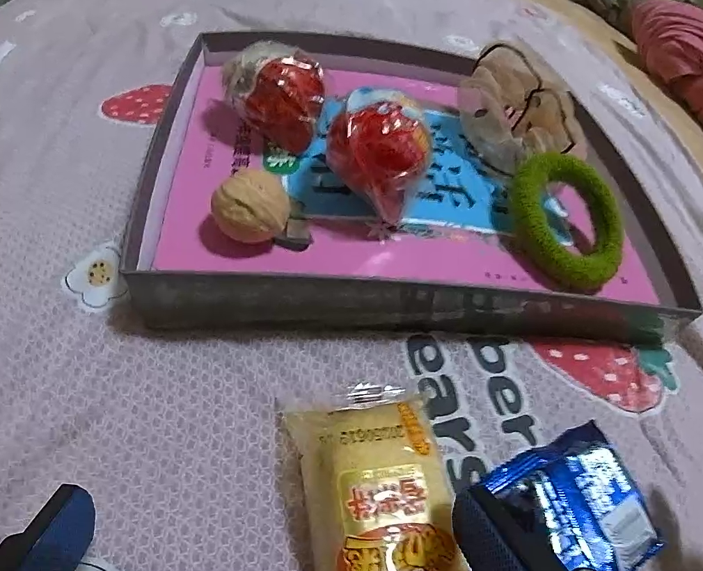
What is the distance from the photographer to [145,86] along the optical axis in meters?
0.262

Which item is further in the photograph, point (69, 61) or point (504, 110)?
point (69, 61)

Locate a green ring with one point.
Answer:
[566,218]

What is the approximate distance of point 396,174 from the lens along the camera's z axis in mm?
186

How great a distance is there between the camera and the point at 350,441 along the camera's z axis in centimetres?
12.1

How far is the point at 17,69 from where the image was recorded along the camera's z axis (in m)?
0.270

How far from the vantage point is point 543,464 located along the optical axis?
135 mm

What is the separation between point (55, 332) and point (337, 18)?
370 millimetres

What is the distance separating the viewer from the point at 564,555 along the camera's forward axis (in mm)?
109

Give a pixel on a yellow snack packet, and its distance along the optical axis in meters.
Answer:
[385,537], 0.102 meters

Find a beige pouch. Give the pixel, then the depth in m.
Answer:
(514, 110), 0.255 m

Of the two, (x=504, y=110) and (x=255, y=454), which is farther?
(x=504, y=110)

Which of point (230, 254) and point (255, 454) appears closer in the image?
point (255, 454)

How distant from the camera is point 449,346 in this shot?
182 millimetres

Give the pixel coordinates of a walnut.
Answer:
(250, 208)

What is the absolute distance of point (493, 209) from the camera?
0.775 ft

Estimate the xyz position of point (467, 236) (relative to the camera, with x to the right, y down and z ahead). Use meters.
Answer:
(0.060, -0.027, 0.218)

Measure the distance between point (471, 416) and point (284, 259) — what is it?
0.340 feet

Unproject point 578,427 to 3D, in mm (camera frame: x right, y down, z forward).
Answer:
(102, 56, 162)

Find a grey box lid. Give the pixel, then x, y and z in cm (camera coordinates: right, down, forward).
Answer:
[395, 304], at (1.7, 0.7, 16.7)

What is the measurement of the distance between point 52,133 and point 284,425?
0.785ft

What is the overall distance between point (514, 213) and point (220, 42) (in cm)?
23.3
